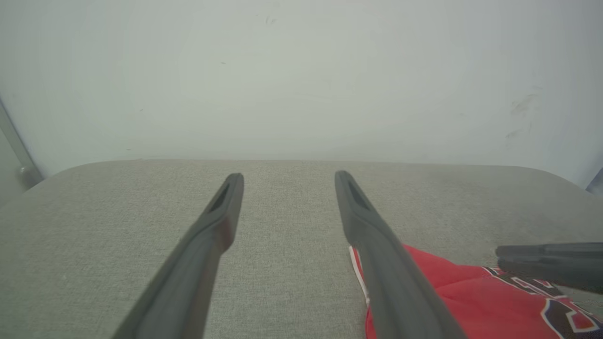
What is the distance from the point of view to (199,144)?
2.039 feet

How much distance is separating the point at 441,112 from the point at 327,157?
0.344 metres

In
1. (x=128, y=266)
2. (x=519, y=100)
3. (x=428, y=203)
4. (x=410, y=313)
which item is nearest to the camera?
(x=410, y=313)

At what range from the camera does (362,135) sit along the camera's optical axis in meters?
0.654

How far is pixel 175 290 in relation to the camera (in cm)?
5.6

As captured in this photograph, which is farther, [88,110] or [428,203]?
[88,110]

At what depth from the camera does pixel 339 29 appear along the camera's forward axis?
52.5 cm

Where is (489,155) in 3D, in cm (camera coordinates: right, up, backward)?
(61.3, 1.6, -73.2)

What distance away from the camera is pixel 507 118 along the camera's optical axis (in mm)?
674

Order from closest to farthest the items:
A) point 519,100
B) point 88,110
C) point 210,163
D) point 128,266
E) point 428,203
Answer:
1. point 128,266
2. point 428,203
3. point 210,163
4. point 88,110
5. point 519,100

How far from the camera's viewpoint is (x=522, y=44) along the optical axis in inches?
22.69

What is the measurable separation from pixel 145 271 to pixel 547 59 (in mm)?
1000

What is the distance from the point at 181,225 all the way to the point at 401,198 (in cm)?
32.3

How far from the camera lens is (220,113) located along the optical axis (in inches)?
23.18

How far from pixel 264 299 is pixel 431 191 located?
322 mm

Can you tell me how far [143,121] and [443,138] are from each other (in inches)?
32.87

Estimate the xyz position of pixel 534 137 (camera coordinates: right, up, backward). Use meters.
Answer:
(0.760, 0.075, -0.716)

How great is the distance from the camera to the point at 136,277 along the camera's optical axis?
0.224m

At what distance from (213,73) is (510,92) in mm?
810

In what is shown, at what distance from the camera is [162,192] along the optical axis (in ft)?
1.142

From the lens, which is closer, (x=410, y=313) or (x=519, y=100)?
(x=410, y=313)

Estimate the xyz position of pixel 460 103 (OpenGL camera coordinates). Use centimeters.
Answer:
(45.1, 15.9, -63.9)

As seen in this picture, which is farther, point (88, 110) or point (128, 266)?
point (88, 110)
